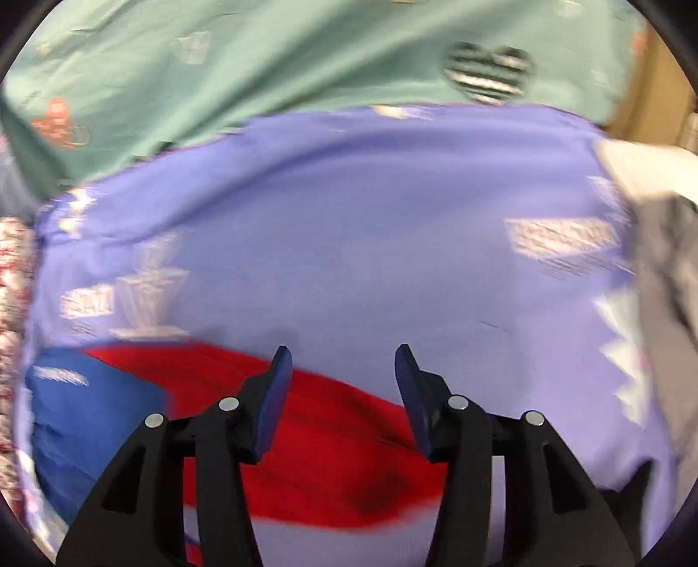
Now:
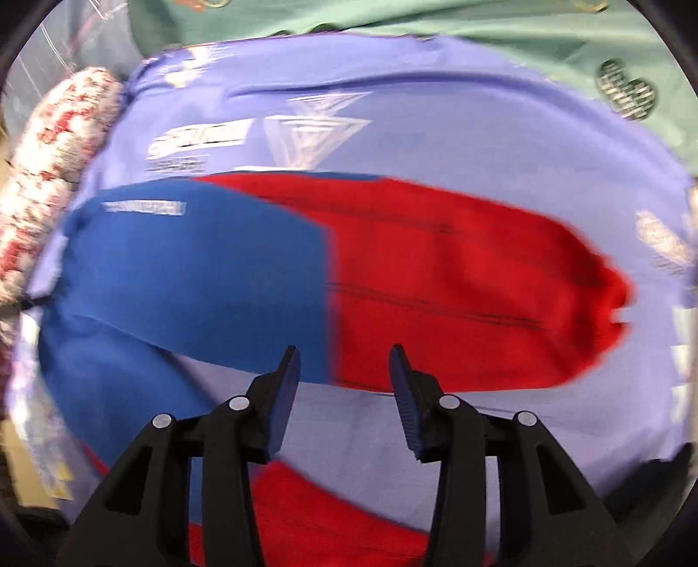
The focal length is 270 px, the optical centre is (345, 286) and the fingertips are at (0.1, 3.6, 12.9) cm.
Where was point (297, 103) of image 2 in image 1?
[143, 257]
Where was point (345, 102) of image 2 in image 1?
[177, 247]
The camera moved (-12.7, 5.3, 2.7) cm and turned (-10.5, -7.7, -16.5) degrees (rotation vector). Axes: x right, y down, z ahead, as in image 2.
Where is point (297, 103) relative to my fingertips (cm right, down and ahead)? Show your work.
Same point in image 1: (143, 257)
Lens distortion: too large to triangulate
Estimated depth ≈ 23.9 cm
Right of the camera ≈ -5.1 cm
Down from the camera ≈ -19.7 cm
From the fingertips = (right, down, depth) − fingertips = (-5.1, -19.7, 23.9) − (0.1, 3.6, 12.9) = (-5.2, -23.3, 11.0) cm
Would closing now pinch that exact spot? no
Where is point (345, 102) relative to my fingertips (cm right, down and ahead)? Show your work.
Same point in image 1: (177, 247)
Lens distortion: too large to triangulate
Estimated depth ≈ 22.7 cm
Right of the camera ≈ 0.0 cm
Down from the camera ≈ -18.6 cm
From the fingertips = (right, down, depth) − fingertips = (0.0, -18.6, 22.7) − (0.1, 3.6, 12.9) = (-0.1, -22.2, 9.8) cm
Would closing now pinch that exact spot? no
